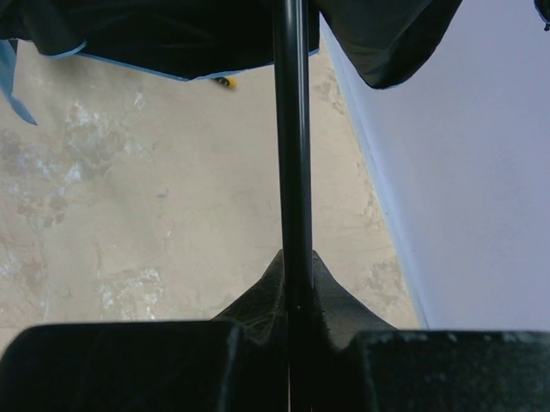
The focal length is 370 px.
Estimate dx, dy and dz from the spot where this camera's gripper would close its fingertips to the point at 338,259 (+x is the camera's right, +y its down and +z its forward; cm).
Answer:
(10.0, 6.5, 49.3)

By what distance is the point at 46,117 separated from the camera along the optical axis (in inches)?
19.31

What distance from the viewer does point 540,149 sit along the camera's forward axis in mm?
465

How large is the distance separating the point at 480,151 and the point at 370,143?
0.22 meters

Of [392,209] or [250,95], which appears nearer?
[250,95]

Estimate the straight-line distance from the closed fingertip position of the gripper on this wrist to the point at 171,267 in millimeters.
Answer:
410

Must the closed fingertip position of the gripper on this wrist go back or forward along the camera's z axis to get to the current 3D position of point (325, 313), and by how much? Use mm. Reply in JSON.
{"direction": "back", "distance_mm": 58}

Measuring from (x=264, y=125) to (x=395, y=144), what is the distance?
0.797ft

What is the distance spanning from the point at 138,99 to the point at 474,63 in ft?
1.57

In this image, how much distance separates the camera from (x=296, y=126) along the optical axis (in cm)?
9.2

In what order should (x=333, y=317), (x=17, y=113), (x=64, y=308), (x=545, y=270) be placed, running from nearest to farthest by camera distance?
(x=333, y=317) → (x=17, y=113) → (x=64, y=308) → (x=545, y=270)

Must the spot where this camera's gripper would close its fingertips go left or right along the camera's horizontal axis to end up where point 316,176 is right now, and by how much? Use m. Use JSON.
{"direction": "right", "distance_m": 0.063}

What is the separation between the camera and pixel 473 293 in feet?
2.01

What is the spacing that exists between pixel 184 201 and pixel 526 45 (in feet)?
1.64

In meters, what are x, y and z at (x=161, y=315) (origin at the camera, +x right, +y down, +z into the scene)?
(-0.151, 0.147, 0.509)

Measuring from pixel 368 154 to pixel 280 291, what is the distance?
63.4cm

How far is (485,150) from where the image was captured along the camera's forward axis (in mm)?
528

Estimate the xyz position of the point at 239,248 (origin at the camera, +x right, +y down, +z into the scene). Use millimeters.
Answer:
(-53, 64, 569)

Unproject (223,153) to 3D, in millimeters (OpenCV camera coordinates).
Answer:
(-78, -81, 582)

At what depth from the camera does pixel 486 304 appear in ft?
1.95

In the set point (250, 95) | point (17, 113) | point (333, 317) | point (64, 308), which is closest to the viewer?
point (333, 317)

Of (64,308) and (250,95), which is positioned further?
(250,95)

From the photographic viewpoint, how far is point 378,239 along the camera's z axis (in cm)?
68.5

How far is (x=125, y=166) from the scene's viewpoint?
520 millimetres

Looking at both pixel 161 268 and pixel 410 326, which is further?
pixel 410 326

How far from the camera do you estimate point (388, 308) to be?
2.197ft

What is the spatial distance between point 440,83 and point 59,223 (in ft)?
1.87
